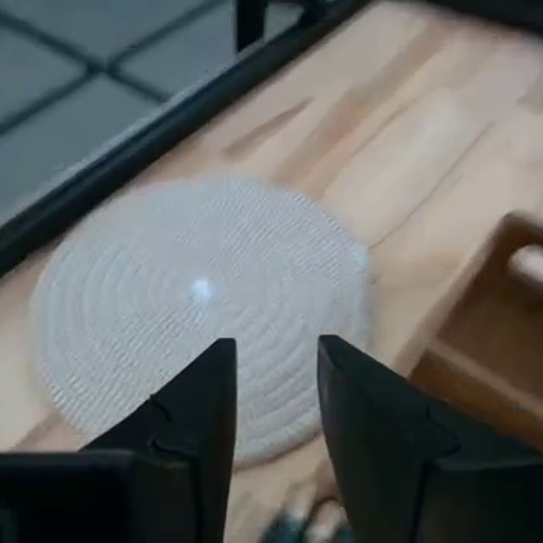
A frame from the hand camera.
Q: Should the hand be moved left or right to match up with the wooden tray located at (528,346)?
A: right
Q: How much further along its pointing direction must the tool tip go to reach the level of the wooden tray located at (528,346)? Roughly is fine. Spell it out.
A: thirteen centimetres
